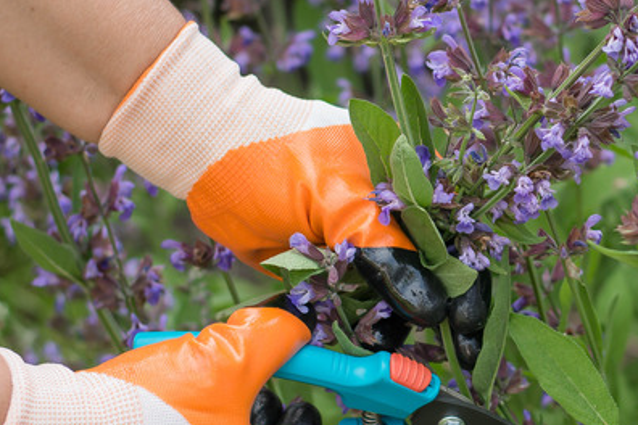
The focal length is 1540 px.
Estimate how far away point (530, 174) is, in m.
0.650
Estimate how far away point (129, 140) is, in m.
0.755
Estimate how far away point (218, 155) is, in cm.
74.9
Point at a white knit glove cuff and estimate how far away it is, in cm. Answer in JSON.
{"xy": [200, 113], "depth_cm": 74.4}
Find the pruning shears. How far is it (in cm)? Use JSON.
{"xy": [390, 419], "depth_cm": 69.3}
